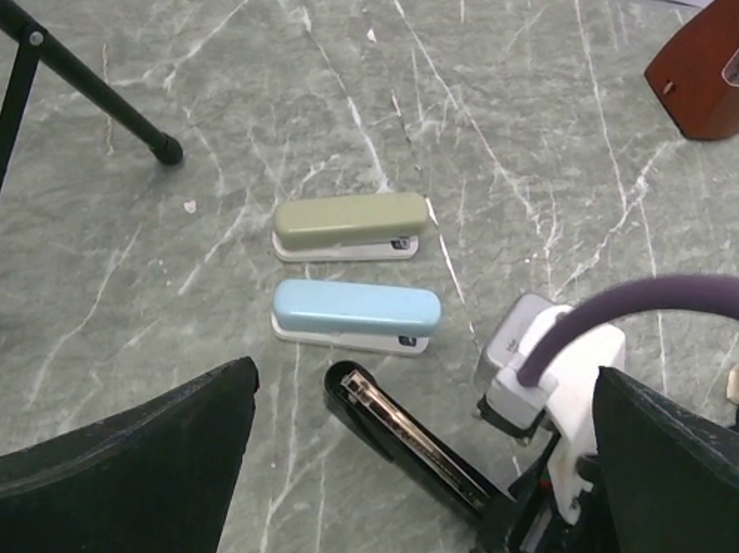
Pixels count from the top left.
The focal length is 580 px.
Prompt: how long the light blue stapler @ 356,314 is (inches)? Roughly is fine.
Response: That's around 4in.

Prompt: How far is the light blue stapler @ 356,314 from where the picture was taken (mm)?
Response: I'd say 360mm.

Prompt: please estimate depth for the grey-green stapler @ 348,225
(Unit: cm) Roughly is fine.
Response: Approximately 39cm.

